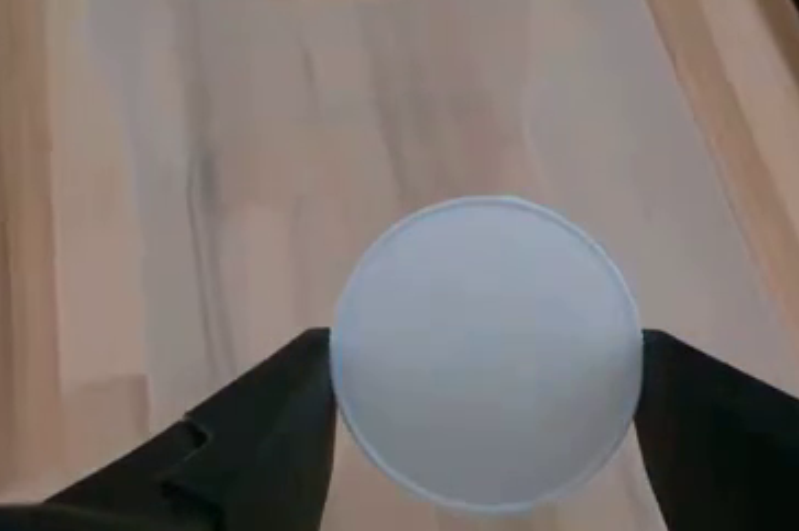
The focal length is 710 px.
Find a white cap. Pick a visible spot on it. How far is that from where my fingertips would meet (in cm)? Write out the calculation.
Where the fingertips would meet: pixel (493, 356), depth ≈ 10.9 cm
White cap: pixel (486, 325), depth ≈ 10.2 cm
Ahead = object depth - fingertip depth = 10.2 - 10.9 = -0.7 cm
Right of the fingertips ≈ -0.2 cm
Down from the fingertips ≈ -0.6 cm
Total distance = √(ahead² + right² + down²) = √((-0.7)² + (-0.2)² + (-0.6)²) = 0.9 cm
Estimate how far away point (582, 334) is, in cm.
10.2
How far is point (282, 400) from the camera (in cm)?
7.9
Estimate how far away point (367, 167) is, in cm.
24.8
